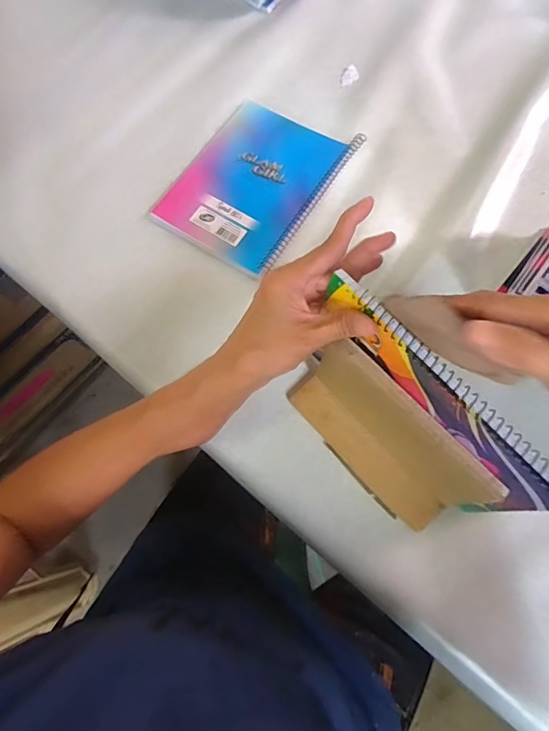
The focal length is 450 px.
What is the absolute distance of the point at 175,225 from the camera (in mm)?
493

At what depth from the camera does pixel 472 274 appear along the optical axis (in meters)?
0.488

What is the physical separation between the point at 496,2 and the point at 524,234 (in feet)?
1.206

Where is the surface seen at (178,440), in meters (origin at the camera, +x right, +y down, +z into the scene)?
(-0.072, 0.055, 0.336)

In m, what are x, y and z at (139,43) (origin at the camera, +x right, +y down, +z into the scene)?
(-0.185, -0.442, 0.583)

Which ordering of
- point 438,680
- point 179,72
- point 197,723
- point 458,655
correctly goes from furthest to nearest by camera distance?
point 438,680 > point 179,72 > point 458,655 > point 197,723

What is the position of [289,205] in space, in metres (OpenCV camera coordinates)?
(0.017, -0.182, 0.497)

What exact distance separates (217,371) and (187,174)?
1.017ft

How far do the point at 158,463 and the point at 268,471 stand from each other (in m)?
0.874

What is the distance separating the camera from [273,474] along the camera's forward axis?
1.373ft

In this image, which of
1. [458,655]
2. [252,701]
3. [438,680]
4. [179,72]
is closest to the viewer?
[252,701]

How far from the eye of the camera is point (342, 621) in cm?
53.8

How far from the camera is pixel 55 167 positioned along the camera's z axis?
1.712 feet

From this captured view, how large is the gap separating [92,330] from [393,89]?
1.537 feet

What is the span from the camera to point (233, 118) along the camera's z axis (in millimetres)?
535

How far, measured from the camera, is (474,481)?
0.311 metres

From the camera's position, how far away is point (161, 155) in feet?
1.701

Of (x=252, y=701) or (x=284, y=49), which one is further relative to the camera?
(x=284, y=49)

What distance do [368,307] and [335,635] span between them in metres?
0.397

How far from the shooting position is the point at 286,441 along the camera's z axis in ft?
1.396

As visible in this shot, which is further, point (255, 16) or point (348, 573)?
point (255, 16)

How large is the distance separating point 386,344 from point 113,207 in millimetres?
367
